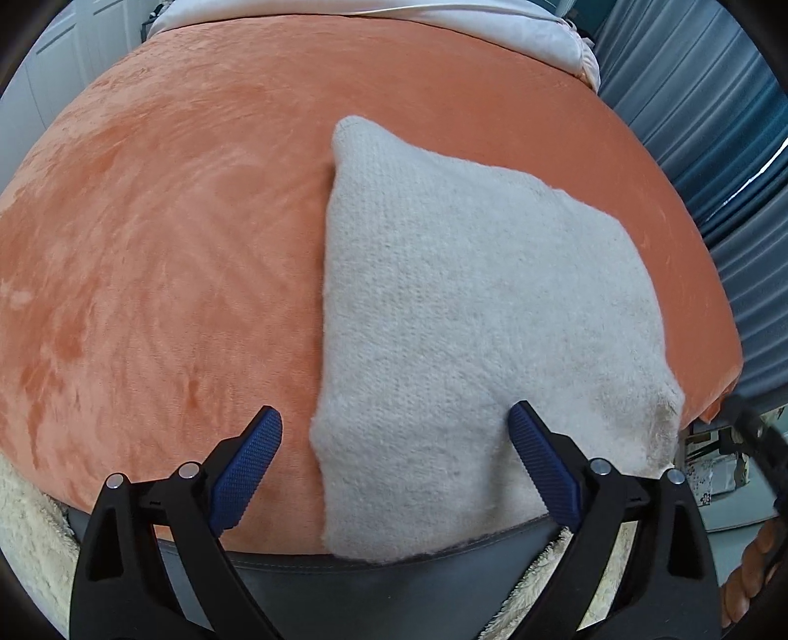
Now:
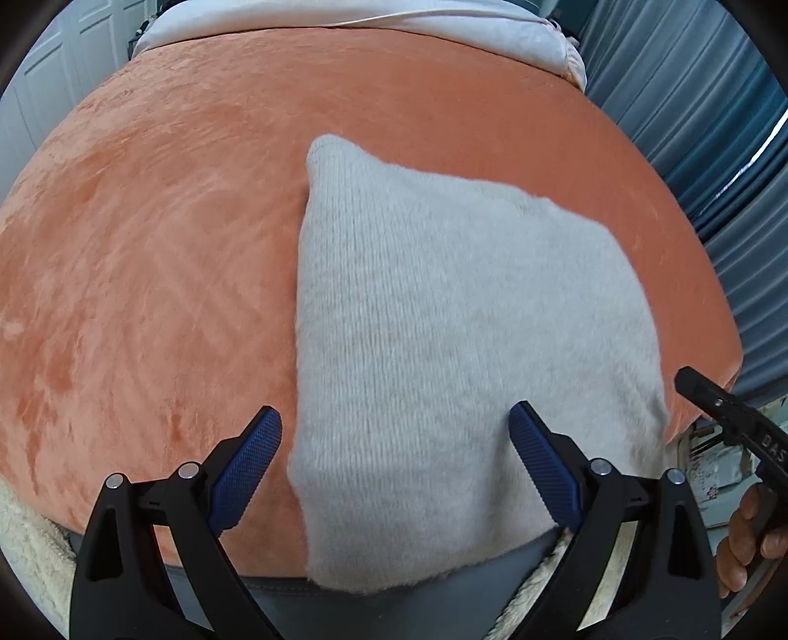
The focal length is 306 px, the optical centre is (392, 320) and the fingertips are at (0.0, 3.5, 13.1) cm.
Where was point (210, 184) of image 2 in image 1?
[233, 159]
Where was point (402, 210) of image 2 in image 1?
[429, 184]
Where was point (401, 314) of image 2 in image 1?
[430, 276]
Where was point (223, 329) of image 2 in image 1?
[247, 296]
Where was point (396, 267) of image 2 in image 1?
[425, 233]
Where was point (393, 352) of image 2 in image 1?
[422, 311]
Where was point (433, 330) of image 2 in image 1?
[460, 293]
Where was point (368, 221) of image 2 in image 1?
[397, 192]
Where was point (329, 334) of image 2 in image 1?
[359, 295]
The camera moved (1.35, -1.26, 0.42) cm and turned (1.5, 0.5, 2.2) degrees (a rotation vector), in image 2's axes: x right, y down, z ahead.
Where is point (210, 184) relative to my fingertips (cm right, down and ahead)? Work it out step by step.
Match in image 1: (233, 159)
Lens distortion: too large to triangulate
Depth by eye ≈ 22.4 cm
Right of the camera ≈ -16.7 cm
Down from the camera ≈ -12.5 cm
Offset = (right, down, depth) - fingertips = (-16.7, -12.5, 22.4) - (0.0, 3.5, 13.1) = (-16.7, -16.0, 9.3) cm
Would closing now pinch that exact spot? no
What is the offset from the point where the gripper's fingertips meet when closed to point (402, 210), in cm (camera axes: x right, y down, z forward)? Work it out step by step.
Match in image 1: (429, 184)
Lens distortion: too large to triangulate
Depth by eye ≈ 17.3 cm
Right of the camera ≈ 0.6 cm
Down from the camera ≈ -6.5 cm
Offset = (right, down, depth) - fingertips = (0.6, -6.5, 17.3) - (0.0, 3.5, 13.1) = (0.6, -10.0, 4.2) cm
Would closing now pinch that exact spot? no
